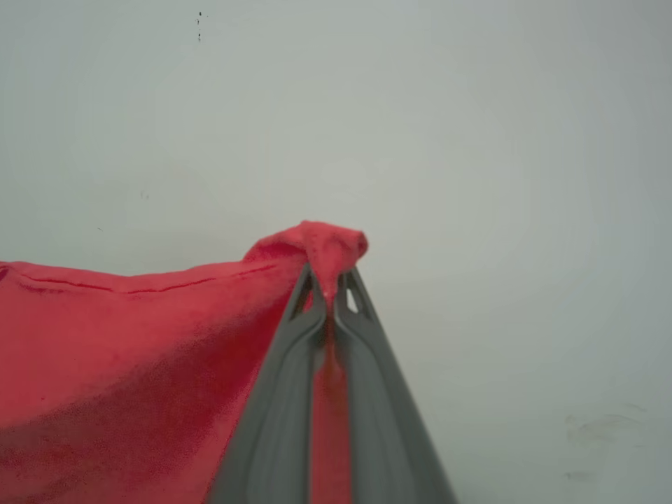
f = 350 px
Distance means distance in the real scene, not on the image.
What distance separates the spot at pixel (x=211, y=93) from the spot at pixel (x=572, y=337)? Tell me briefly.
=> ~57.2 centimetres
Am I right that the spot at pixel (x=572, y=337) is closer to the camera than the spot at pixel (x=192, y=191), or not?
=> Yes
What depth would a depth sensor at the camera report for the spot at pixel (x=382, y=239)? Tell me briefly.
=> About 45.7 centimetres.
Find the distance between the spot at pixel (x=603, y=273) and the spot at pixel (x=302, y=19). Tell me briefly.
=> Approximately 48.1 centimetres.
